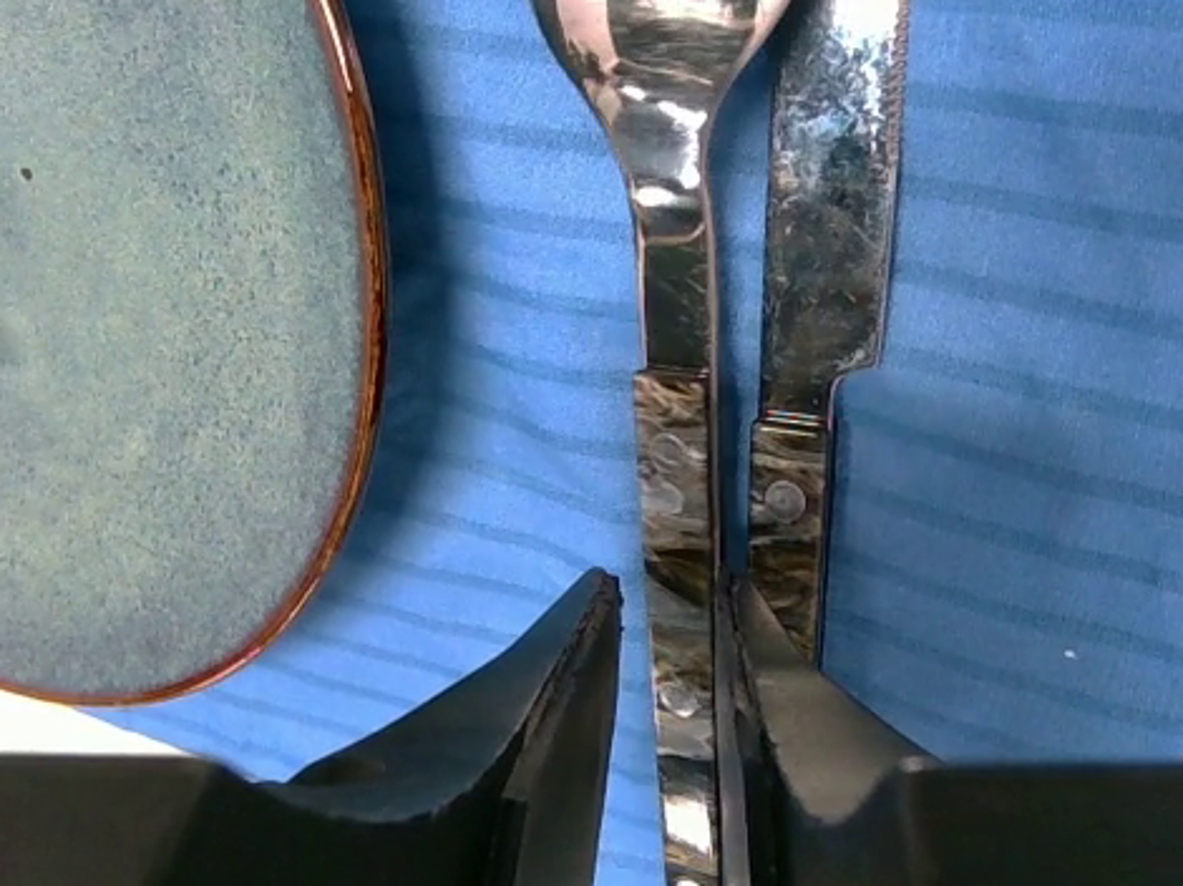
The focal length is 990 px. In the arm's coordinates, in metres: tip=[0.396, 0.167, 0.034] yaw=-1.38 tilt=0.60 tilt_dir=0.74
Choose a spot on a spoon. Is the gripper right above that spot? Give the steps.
Spoon: pixel (678, 245)
Where the gripper would land: (684, 573)
Gap right in the image ≈ 0.001 m
Gap up in the image ≈ 0.052 m
Image right, in the arm's axes = (cos(yaw), sin(yaw)) = (cos(-1.38), sin(-1.38)) = (0.190, -0.982)
Image up, in the arm's axes = (-sin(yaw), cos(yaw)) = (0.982, 0.190)
Move = gap right · image right + gap up · image up = 0.001 · (0.190, -0.982) + 0.052 · (0.982, 0.190) = (0.051, 0.009) m
Target = tip + move = (0.396, 0.167) + (0.051, 0.009) = (0.447, 0.176) m
Distance to move = √(0.051² + 0.009²) = 0.052 m
Lined up (within 0.02 m)? 0.052 ≥ 0.02, so no
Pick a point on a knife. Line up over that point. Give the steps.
Knife: pixel (826, 197)
Where the gripper would land: (684, 573)
Gap right in the image ≈ 0.019 m
Gap up in the image ≈ 0.057 m
Image right, in the arm's axes = (cos(yaw), sin(yaw)) = (cos(-1.38), sin(-1.38)) = (0.190, -0.982)
Image up, in the arm's axes = (-sin(yaw), cos(yaw)) = (0.982, 0.190)
Move = gap right · image right + gap up · image up = 0.019 · (0.190, -0.982) + 0.057 · (0.982, 0.190) = (0.060, -0.008) m
Target = tip + move = (0.396, 0.167) + (0.060, -0.008) = (0.456, 0.159) m
Distance to move = √(0.060² + (-0.008)²) = 0.061 m
Lined up to begin with (within 0.02 m)? 0.061 ≥ 0.02, so no
